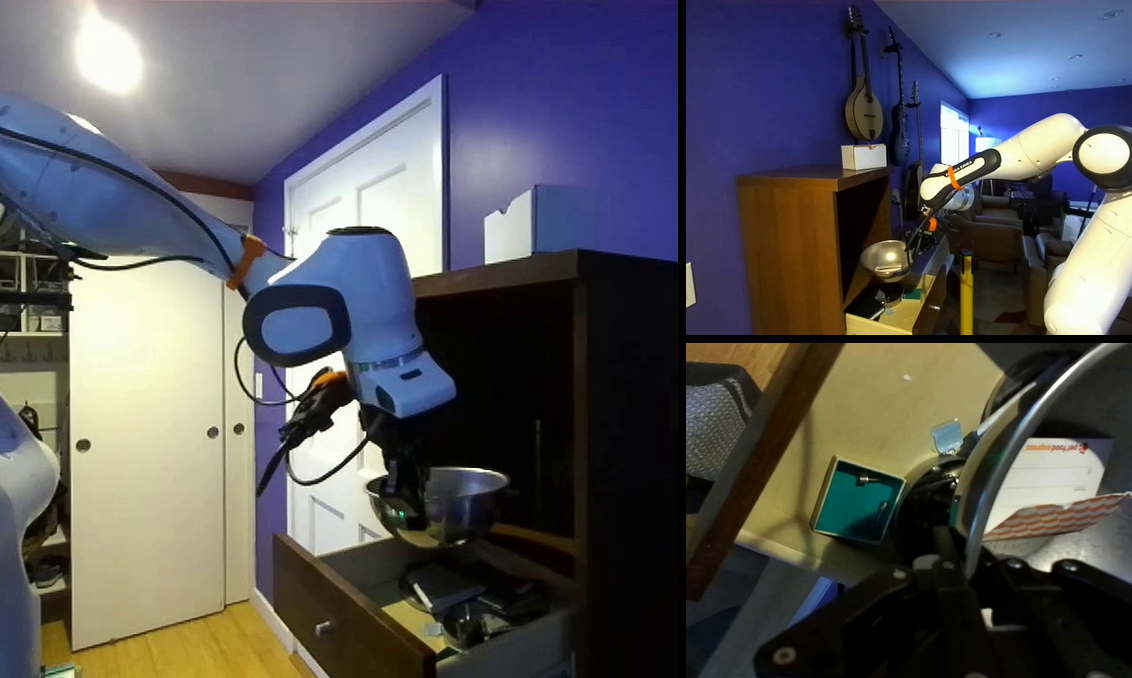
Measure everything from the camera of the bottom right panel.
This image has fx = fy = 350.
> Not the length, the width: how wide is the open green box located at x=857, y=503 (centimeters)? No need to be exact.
7 cm
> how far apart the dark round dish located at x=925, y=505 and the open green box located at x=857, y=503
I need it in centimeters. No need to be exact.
7 cm
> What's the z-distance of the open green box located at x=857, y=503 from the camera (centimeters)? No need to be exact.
34 cm
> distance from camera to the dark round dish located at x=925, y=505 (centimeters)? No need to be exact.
35 cm
